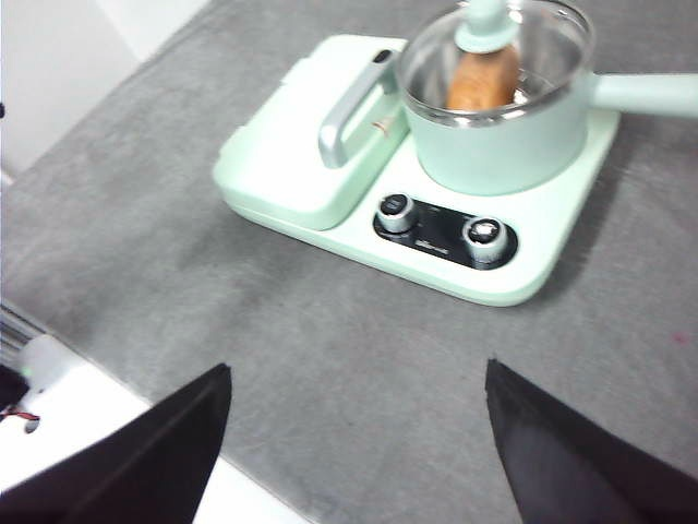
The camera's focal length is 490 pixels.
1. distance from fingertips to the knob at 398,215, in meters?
Roughly 0.316 meters.
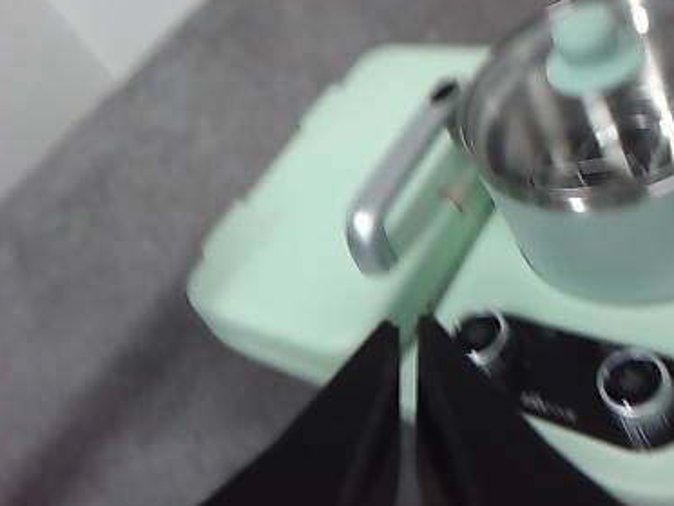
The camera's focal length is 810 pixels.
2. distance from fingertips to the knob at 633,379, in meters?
Roughly 0.284 meters.
